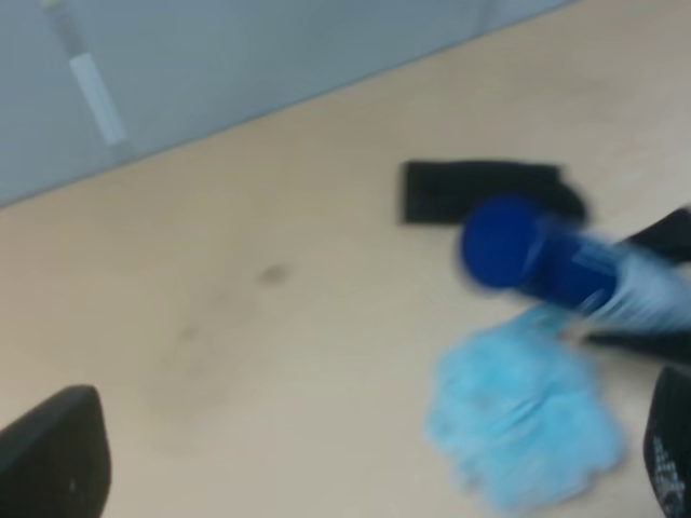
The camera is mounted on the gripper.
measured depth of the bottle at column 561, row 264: 38.8 centimeters
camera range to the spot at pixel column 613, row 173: 69.4 centimeters
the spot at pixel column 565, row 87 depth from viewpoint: 73.5 centimeters
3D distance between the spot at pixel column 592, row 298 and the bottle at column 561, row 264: 3.3 centimeters
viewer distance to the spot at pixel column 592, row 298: 40.1 centimeters
